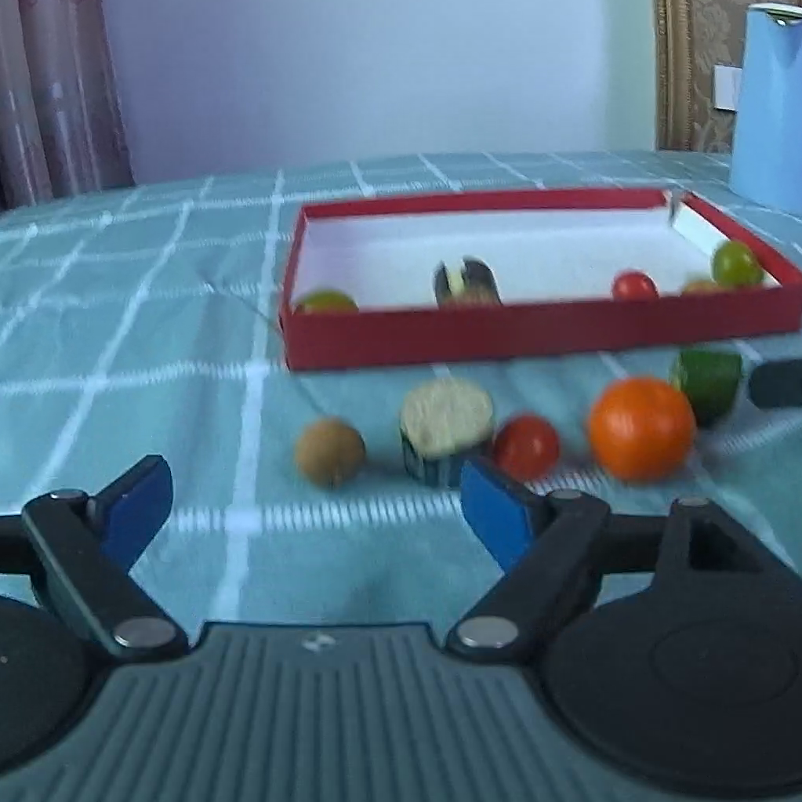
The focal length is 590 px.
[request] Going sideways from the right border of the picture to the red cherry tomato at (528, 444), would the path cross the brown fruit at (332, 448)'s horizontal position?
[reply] no
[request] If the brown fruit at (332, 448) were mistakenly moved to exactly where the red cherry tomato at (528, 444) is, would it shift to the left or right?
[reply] right
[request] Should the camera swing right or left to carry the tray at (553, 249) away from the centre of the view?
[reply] left
